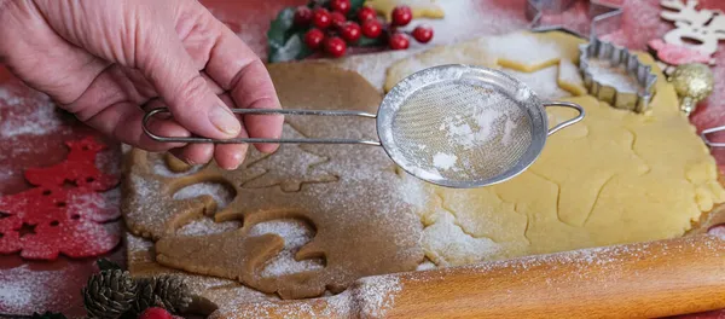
Would you mind estimating how wide the gold bauble ornament at [692, 85] is, in mm? Roughly is fine.
=> 31 millimeters
I'm wondering whether the brown gingerbread dough at [288, 191] is less wide than 300 millimeters. Return a boolean.
=> true
Which one is closer to the lens, the gold bauble ornament at [692, 85] or the pine cone at [162, 294], in this image?
=> the pine cone
